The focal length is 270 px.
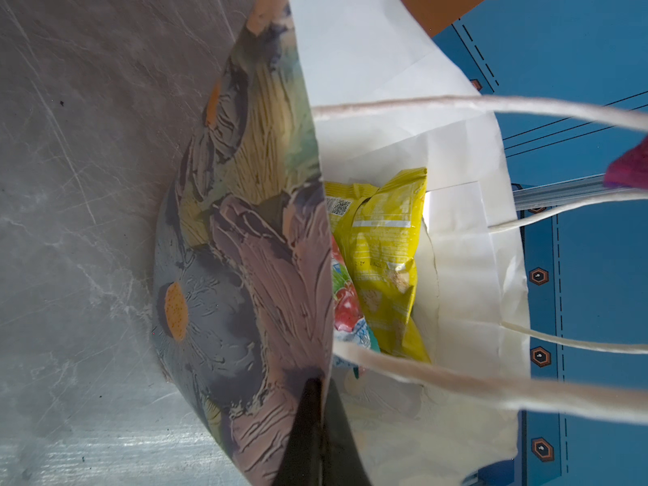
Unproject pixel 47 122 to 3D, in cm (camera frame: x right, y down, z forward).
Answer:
(-23.3, -9.6, 22.7)

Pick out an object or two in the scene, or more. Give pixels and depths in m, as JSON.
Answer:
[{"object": "paper bag", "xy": [244, 252], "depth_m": 0.105}, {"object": "yellow packet", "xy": [383, 252], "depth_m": 0.197}]

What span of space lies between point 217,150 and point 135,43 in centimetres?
26.8

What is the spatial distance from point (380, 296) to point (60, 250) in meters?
0.267

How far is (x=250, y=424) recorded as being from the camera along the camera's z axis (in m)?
0.121

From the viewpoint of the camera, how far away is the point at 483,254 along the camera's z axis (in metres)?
0.206

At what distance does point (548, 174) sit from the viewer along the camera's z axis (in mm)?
724

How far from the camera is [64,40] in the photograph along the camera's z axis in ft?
0.776

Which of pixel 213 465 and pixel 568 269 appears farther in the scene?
pixel 568 269

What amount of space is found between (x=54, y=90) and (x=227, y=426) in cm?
29.3

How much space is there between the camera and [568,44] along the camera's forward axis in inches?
16.66

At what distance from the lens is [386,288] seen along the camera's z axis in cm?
20.3

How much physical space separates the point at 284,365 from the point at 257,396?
2.8cm

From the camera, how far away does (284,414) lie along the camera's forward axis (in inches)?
3.99

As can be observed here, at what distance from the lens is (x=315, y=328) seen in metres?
0.082

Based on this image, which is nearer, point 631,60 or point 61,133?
point 61,133

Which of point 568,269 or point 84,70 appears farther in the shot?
point 568,269

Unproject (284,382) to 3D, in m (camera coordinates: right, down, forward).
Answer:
(-0.014, 0.048, 0.100)
